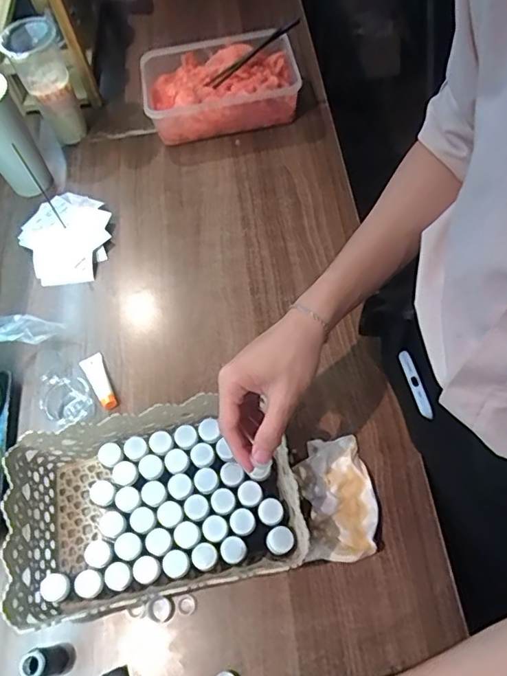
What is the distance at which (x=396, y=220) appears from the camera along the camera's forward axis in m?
0.489

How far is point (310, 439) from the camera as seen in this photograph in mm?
632

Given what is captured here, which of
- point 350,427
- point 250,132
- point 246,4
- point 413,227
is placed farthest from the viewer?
point 246,4

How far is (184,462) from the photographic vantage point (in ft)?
1.889

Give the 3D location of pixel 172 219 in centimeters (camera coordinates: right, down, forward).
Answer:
(-12.8, -18.7, 82.1)

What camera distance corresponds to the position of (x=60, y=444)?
594 millimetres

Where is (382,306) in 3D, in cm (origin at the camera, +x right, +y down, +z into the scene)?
(14.3, -3.5, 57.7)

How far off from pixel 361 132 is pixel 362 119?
0.051m

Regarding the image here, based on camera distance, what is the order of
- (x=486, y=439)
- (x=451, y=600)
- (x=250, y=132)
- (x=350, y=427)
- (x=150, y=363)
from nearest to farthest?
(x=486, y=439) < (x=451, y=600) < (x=350, y=427) < (x=150, y=363) < (x=250, y=132)

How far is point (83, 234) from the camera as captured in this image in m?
0.795

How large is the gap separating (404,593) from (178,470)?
0.271m

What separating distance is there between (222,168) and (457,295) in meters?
0.584

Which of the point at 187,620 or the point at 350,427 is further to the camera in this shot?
the point at 350,427

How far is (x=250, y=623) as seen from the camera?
0.548m

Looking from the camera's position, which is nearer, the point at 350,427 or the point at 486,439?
the point at 486,439

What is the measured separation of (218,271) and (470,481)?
43.5cm

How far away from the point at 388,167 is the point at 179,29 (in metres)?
1.359

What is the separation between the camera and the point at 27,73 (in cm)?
83.8

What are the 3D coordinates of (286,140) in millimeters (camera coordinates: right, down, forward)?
(55, -335, 883)

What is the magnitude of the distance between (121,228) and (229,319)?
0.800 feet

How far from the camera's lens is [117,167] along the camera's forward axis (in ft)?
2.890

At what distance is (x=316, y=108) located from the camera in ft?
2.984

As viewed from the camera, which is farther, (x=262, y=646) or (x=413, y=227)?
(x=262, y=646)
